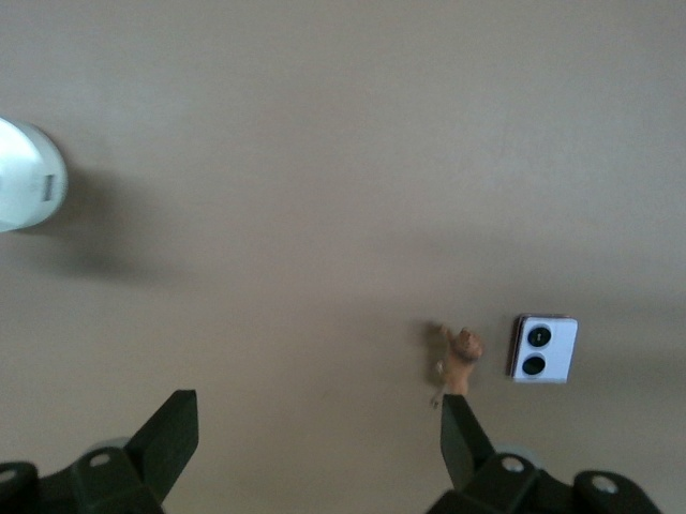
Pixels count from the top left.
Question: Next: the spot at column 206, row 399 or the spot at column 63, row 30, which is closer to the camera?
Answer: the spot at column 63, row 30

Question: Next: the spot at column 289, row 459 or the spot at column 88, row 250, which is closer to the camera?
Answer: the spot at column 88, row 250

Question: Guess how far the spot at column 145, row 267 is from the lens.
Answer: 0.472 meters

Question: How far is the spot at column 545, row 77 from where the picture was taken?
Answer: 0.466 meters

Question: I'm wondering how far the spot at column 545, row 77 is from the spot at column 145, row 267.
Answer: 0.503 meters

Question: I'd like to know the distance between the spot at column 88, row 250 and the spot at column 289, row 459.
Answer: 0.357 meters

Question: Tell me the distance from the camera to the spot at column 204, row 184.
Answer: 0.459 meters

